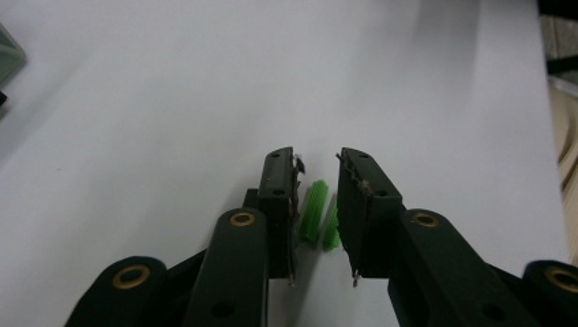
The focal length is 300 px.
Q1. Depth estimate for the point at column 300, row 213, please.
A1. 0.12 m

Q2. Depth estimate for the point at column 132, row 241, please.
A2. 0.11 m

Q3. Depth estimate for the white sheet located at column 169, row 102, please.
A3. 0.13 m

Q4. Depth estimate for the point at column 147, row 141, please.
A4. 0.12 m

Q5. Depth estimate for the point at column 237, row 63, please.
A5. 0.15 m

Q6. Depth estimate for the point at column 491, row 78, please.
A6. 0.17 m

